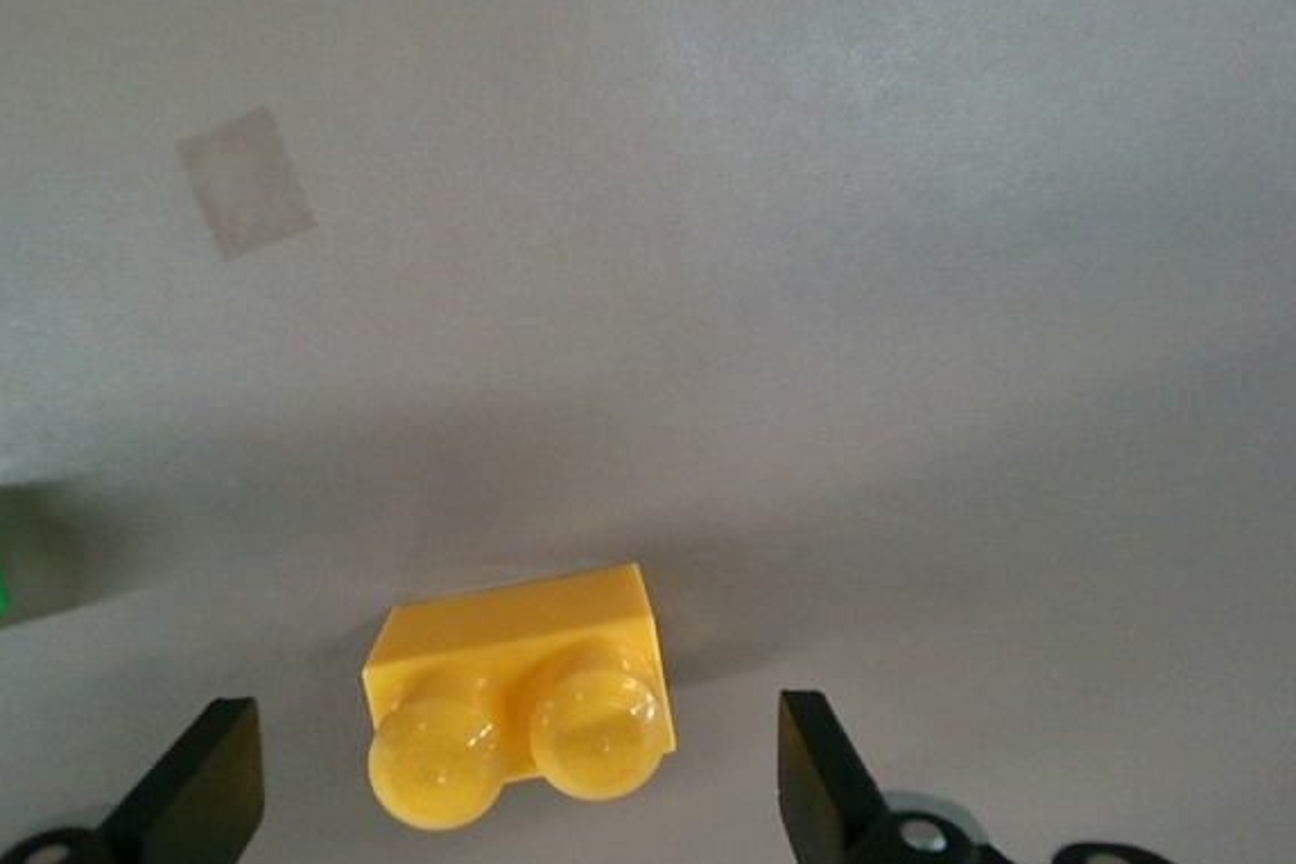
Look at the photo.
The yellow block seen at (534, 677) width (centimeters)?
5.8 centimeters

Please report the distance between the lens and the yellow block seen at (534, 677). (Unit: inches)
7.2 inches

